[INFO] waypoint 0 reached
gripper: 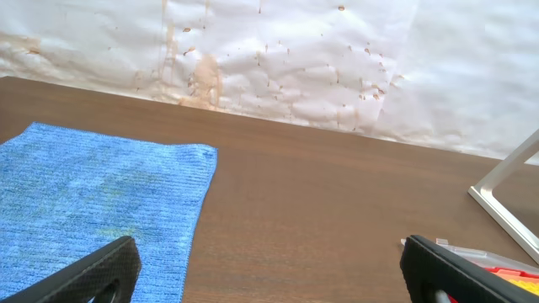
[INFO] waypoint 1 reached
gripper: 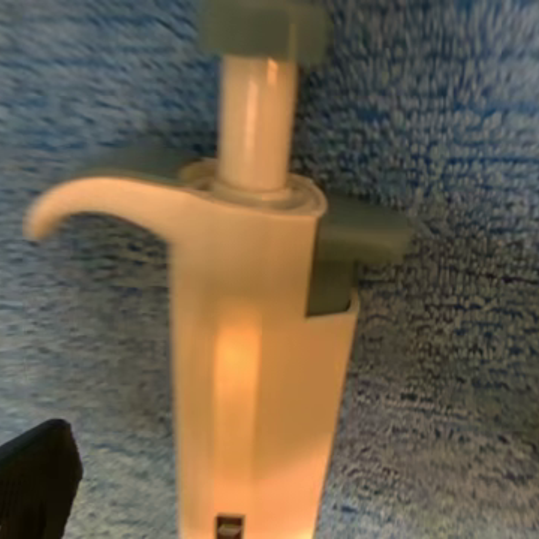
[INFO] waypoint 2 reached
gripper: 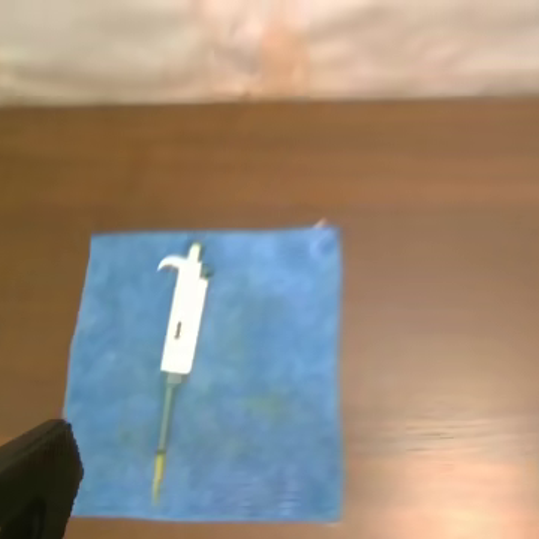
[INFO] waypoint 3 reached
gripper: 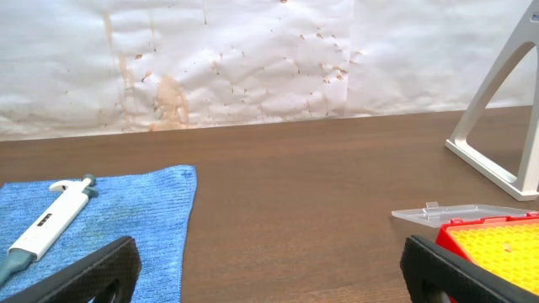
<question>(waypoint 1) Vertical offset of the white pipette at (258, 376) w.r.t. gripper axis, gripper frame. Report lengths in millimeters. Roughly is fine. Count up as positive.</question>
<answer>27</answer>
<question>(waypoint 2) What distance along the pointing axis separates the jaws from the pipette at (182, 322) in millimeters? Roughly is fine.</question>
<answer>363</answer>
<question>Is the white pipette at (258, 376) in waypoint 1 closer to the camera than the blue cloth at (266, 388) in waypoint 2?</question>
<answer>Yes.</answer>
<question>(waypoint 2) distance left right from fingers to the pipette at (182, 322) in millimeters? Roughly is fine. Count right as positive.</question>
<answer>-150</answer>
